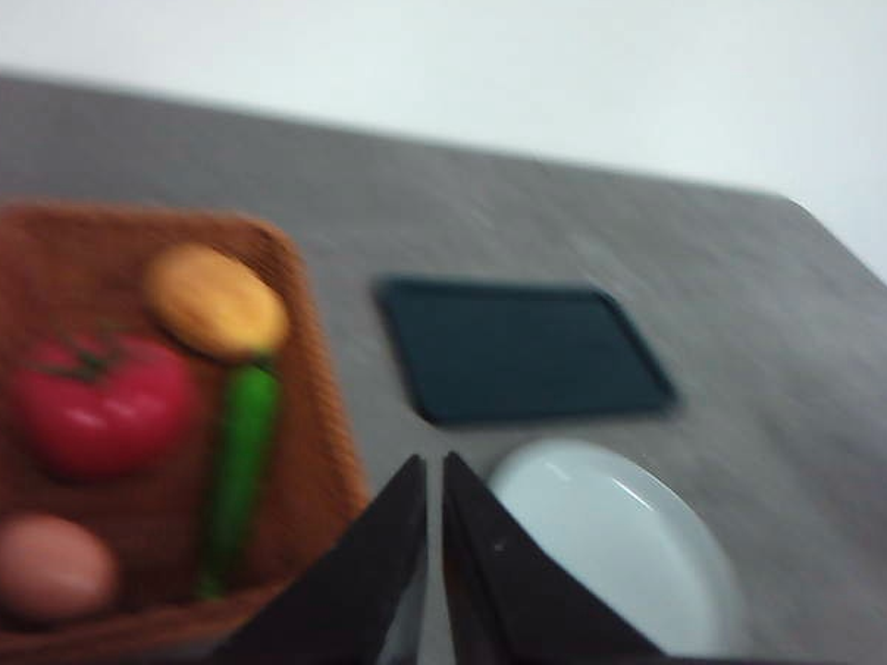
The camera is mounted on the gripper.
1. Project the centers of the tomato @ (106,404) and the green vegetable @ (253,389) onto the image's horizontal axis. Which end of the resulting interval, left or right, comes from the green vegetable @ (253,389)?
Right
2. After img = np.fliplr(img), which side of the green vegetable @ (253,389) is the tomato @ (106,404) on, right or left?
Right
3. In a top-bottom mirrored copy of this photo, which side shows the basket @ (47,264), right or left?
Left
